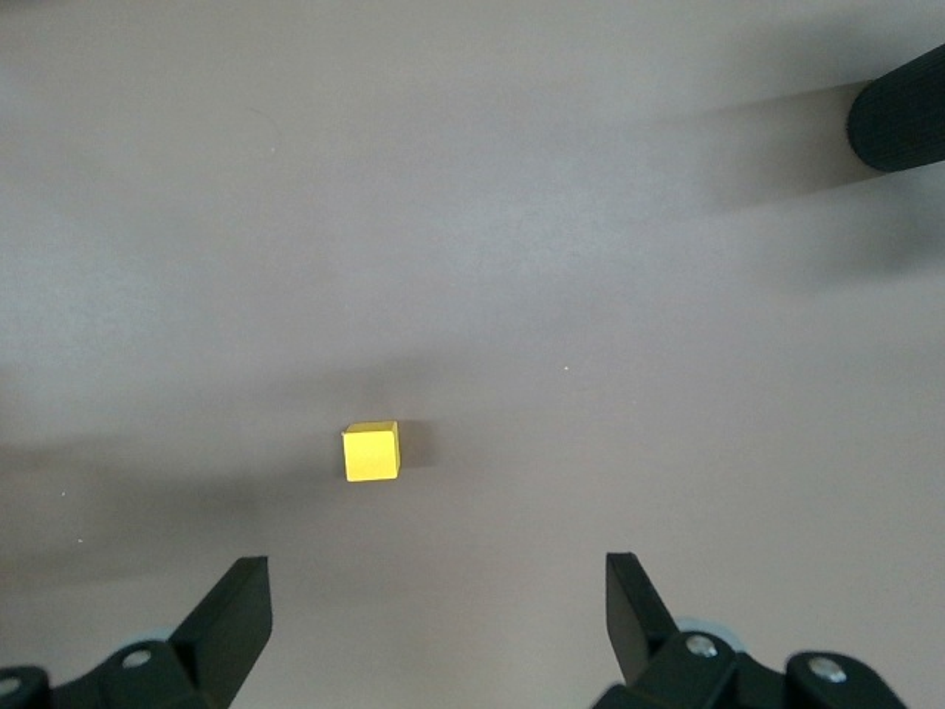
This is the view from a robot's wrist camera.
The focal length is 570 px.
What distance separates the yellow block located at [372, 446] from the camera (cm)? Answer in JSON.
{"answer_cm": 56.4}
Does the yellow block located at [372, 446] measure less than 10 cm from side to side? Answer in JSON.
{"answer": true}
